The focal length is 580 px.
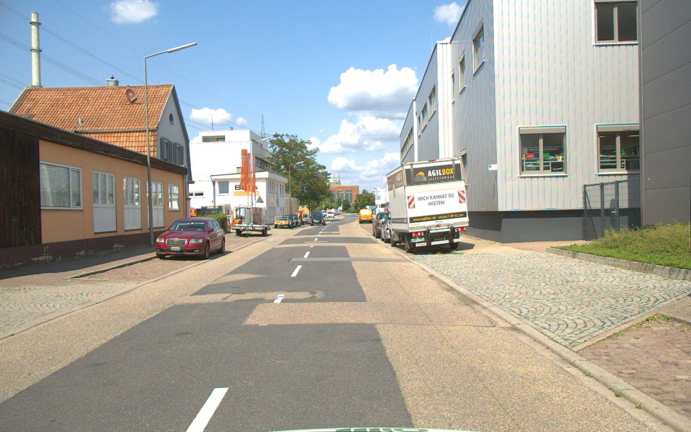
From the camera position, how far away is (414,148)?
53124 millimetres

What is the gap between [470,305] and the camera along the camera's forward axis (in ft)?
32.8

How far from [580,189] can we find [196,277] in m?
15.3

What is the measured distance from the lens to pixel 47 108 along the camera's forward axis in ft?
132

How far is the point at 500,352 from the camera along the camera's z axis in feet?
21.5

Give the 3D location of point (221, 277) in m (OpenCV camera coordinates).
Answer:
(-3.33, 1.59, 14.96)

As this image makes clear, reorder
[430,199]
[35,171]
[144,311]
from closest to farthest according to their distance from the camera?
[144,311], [35,171], [430,199]

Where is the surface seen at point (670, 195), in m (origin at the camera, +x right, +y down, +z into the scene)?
(8.87, -0.45, 16.15)

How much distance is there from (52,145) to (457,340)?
610 inches

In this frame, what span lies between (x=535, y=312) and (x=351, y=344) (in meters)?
3.53

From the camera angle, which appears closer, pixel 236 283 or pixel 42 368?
pixel 42 368

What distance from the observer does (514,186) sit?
22910 millimetres

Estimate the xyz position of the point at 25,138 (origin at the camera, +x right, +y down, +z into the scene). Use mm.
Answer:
(-9130, -1983, 16261)

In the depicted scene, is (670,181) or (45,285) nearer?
(45,285)

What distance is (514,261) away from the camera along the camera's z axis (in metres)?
15.9

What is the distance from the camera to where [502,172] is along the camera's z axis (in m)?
22.9

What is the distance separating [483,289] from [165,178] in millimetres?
22641

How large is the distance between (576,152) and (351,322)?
1754 centimetres

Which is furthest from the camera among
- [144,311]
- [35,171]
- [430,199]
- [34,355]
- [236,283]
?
[430,199]

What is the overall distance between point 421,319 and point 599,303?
288 cm

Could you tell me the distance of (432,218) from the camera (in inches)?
839

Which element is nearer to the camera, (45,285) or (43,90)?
(45,285)

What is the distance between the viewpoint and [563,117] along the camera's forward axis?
2285 centimetres
